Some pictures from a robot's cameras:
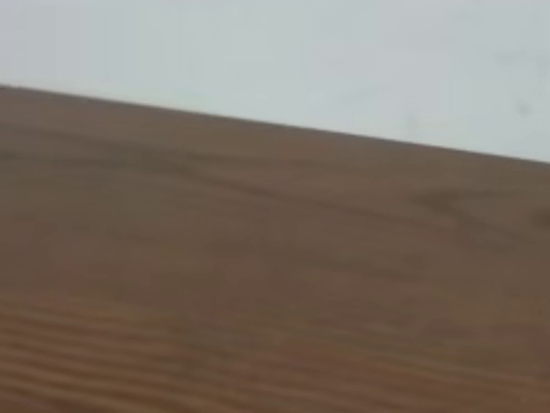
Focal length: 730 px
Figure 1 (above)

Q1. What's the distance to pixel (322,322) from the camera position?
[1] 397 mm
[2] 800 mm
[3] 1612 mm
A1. 1

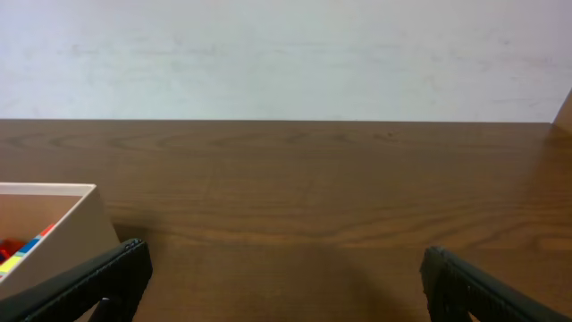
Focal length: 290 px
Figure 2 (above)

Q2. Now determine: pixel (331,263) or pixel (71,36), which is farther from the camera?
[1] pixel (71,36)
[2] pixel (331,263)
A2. 1

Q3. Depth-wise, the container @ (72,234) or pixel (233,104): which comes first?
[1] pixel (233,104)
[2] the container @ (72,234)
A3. 2

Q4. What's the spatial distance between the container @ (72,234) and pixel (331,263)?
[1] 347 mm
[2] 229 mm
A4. 2

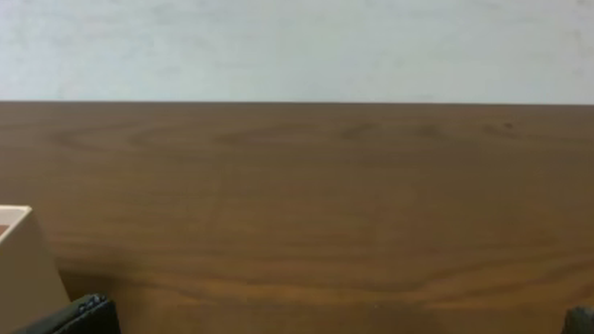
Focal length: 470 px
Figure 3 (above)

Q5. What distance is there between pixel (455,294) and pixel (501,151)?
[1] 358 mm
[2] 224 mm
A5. 2

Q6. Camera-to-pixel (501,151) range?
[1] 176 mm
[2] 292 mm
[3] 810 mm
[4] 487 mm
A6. 4

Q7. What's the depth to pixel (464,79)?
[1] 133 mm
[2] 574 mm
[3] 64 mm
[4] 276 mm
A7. 2

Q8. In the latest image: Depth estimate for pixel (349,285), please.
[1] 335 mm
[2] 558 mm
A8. 1

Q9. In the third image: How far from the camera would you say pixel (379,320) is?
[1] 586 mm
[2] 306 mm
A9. 2

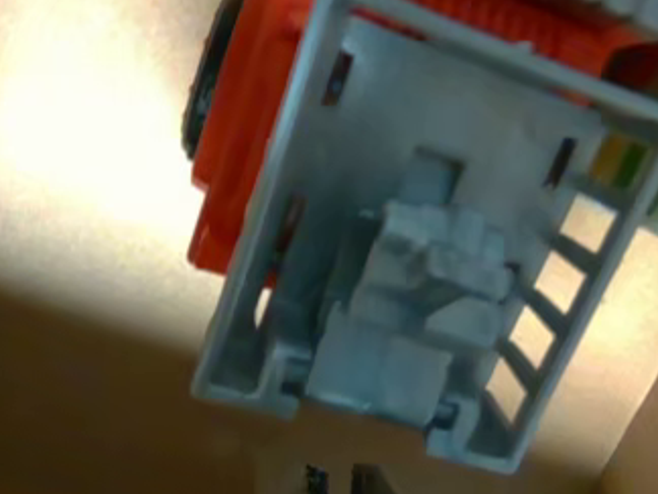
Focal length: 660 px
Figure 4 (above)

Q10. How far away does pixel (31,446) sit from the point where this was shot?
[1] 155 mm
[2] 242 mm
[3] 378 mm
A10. 1

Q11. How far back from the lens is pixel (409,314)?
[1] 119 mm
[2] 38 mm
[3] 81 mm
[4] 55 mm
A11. 3

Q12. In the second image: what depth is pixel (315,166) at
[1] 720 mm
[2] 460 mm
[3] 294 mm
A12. 2

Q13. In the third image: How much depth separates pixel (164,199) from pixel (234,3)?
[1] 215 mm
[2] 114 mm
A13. 2

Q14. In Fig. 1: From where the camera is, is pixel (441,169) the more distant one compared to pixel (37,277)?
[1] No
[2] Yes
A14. 2

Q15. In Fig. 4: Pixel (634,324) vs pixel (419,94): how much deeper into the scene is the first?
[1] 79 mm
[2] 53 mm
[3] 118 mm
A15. 1

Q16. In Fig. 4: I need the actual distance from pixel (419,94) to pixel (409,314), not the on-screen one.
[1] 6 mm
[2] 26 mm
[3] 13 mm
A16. 2

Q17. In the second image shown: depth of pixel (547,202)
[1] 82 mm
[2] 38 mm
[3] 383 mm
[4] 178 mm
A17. 3

